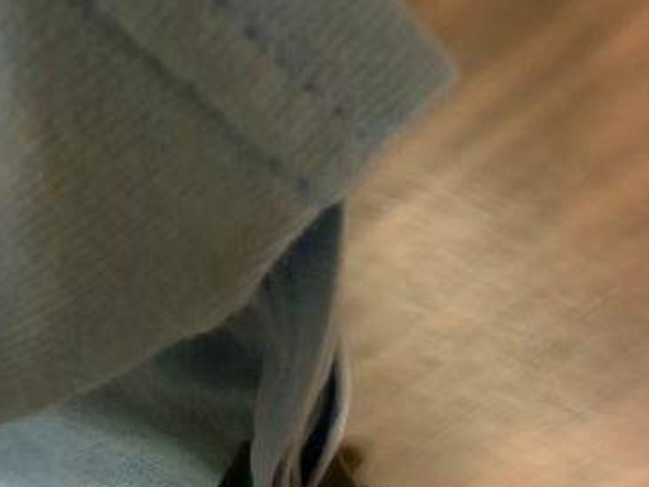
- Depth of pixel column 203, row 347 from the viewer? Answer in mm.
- 83 mm
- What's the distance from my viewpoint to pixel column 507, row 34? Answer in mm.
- 67 mm
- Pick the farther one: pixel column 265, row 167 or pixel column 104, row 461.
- Pixel column 104, row 461
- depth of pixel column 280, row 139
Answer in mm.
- 68 mm
